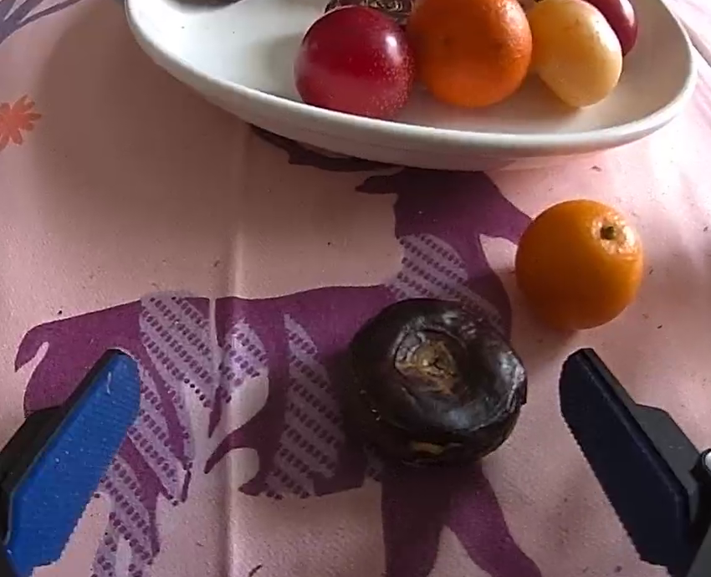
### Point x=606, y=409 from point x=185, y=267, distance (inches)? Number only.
4.6

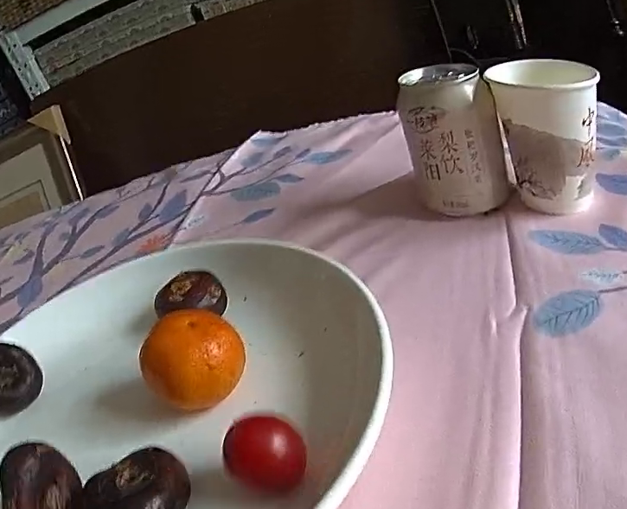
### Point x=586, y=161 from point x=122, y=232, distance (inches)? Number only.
15.3

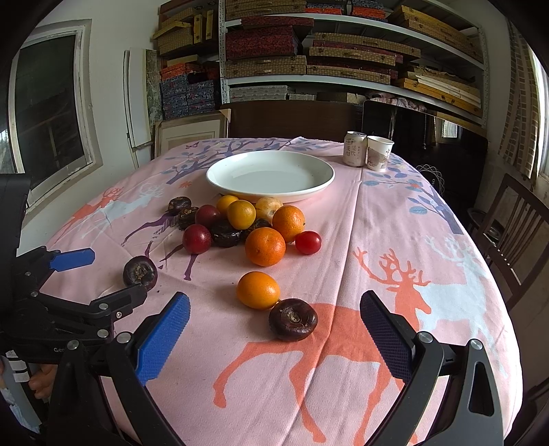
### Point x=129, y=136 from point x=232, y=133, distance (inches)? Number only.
31.3

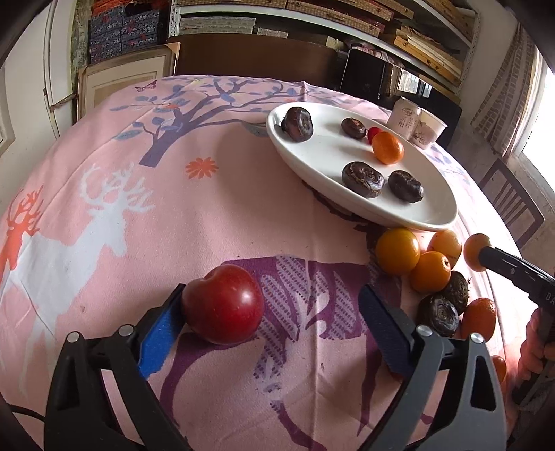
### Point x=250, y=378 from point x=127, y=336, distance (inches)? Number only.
2.6

